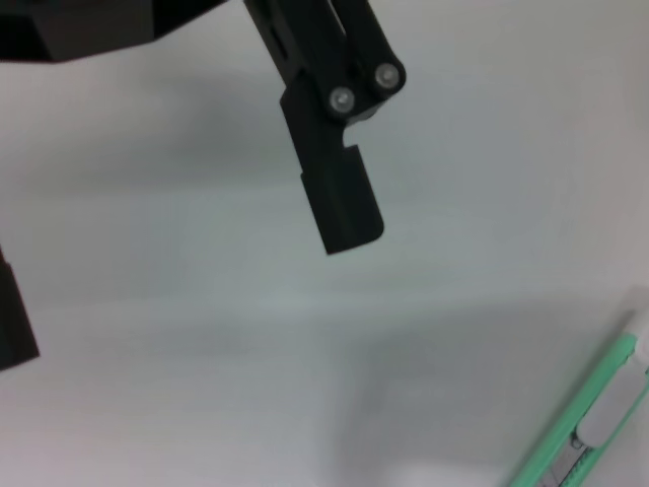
the spot at (578,30) observed depth: 9 inches.
dist the art knife at (593,420) to the spot at (499,212): 3 inches.
the spot at (372,87) depth estimate: 4 inches.
distance from camera to the art knife at (593,420): 8 inches.
